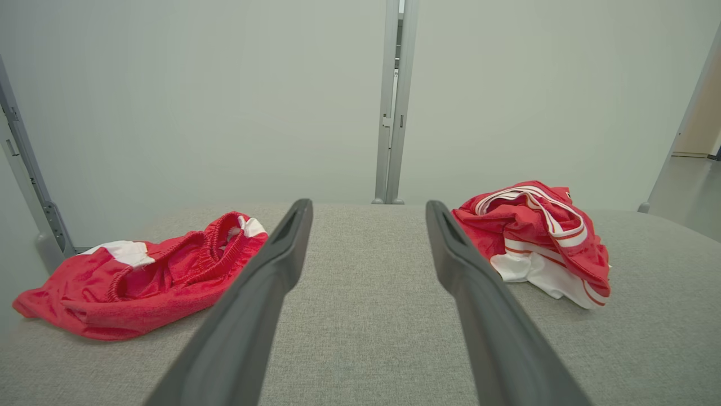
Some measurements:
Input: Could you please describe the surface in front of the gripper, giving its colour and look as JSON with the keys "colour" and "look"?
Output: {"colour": "grey", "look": "flat, finely textured, fabric-like"}
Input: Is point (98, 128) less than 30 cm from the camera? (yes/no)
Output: No
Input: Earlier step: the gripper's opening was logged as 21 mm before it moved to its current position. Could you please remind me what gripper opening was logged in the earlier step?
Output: 21 mm
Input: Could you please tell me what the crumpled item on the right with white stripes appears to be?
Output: It appears to be a piece of red and white clothing.
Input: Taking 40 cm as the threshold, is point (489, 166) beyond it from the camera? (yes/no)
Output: Yes
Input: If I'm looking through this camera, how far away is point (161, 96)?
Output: Around 71.3 cm
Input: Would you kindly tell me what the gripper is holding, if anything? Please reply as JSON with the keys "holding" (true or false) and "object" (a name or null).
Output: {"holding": false, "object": null}
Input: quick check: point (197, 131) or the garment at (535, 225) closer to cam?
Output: The garment at (535, 225)
